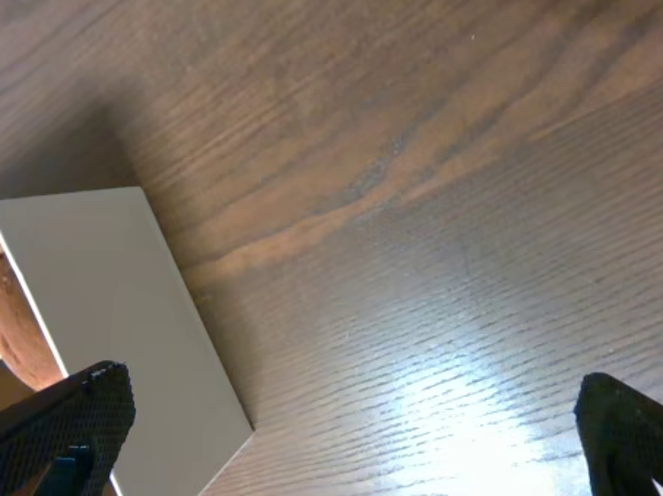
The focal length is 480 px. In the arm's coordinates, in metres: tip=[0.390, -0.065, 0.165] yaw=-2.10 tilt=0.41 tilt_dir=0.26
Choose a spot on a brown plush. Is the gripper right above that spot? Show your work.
Brown plush: pixel (9, 321)
Going straight down, the gripper lands at: (448, 251)
Error right in the picture ≈ -0.216 m
Error up in the picture ≈ -0.033 m
Picture right, in the arm's axes = (cos(yaw), sin(yaw)) = (cos(-2.10), sin(-2.10)) = (-0.505, -0.863)
Picture up, in the arm's axes = (-sin(yaw), cos(yaw)) = (0.863, -0.505)
Move = error right × picture right + error up × picture up = -0.216 × (-0.505, -0.863) + (-0.033) × (0.863, -0.505) = (0.081, 0.203) m
Target = tip + move = (0.390, -0.065) + (0.081, 0.203) = (0.471, 0.138) m
Distance to move = √(0.081² + 0.203²) = 0.219 m
Lined up (within 0.02 m)? 0.219 ≥ 0.02, so no
